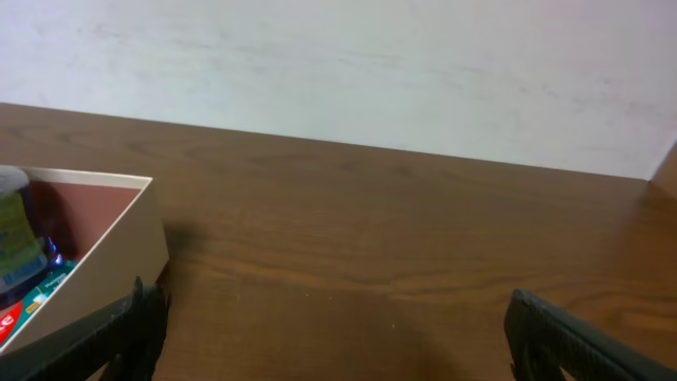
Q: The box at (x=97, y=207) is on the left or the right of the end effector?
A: left
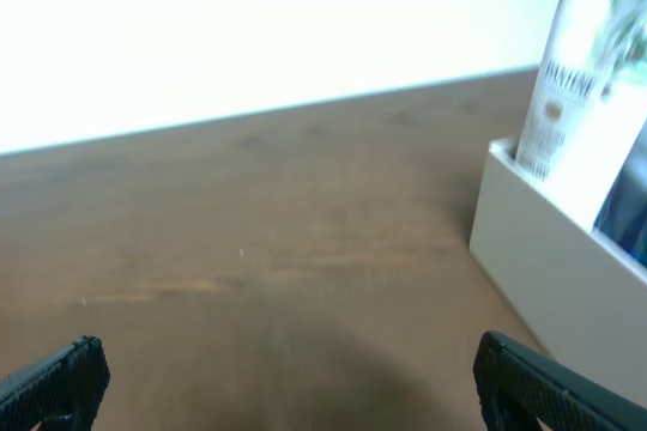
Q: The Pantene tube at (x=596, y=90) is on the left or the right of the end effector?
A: right
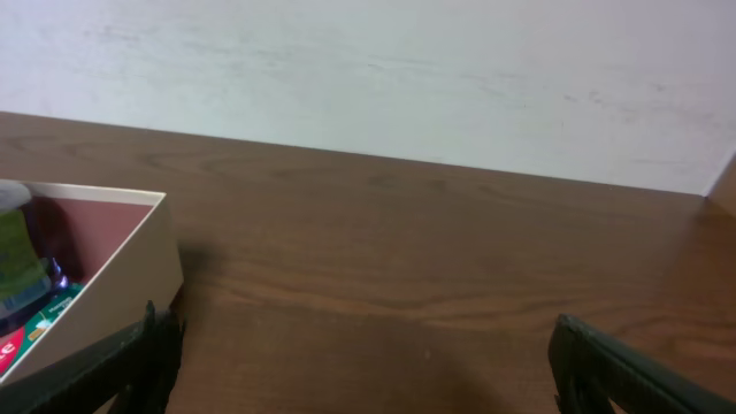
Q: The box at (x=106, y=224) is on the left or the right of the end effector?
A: left
